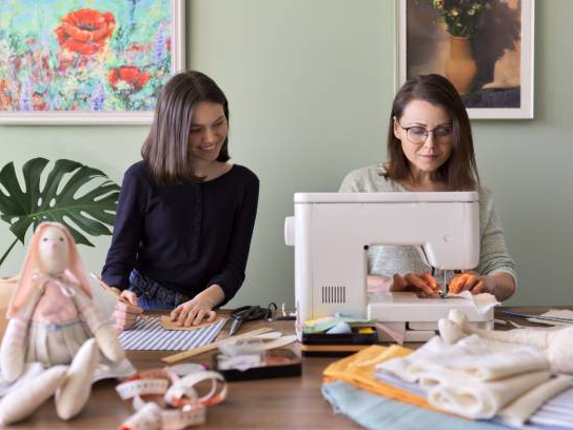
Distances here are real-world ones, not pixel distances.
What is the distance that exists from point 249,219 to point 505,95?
1.02 m

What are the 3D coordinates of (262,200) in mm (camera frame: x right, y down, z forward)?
(-87, -52, 2152)

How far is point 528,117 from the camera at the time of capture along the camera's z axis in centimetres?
206

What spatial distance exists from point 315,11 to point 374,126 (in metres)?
0.46

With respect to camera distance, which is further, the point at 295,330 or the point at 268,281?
the point at 268,281

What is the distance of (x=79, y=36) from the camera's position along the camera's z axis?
6.92ft

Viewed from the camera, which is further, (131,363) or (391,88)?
(391,88)

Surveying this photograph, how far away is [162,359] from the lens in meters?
0.99

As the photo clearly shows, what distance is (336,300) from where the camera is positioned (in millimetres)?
1162

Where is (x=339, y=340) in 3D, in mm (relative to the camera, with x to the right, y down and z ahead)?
(92, 218, 1013)

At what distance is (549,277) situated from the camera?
213cm

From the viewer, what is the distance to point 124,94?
6.94 feet

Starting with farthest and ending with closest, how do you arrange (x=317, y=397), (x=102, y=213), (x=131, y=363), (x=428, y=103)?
1. (x=102, y=213)
2. (x=428, y=103)
3. (x=131, y=363)
4. (x=317, y=397)

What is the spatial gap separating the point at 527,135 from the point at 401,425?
1.66 meters

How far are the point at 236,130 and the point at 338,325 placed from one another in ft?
4.04

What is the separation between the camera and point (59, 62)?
6.95ft

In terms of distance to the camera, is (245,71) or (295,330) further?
(245,71)

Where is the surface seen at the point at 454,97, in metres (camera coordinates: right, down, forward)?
(0.46, -0.32, 1.60)

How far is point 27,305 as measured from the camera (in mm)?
810

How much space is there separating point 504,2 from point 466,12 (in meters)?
0.14

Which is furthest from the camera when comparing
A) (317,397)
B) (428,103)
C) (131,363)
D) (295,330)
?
(428,103)

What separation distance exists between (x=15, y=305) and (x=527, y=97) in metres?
1.83

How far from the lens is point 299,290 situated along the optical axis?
1173 mm
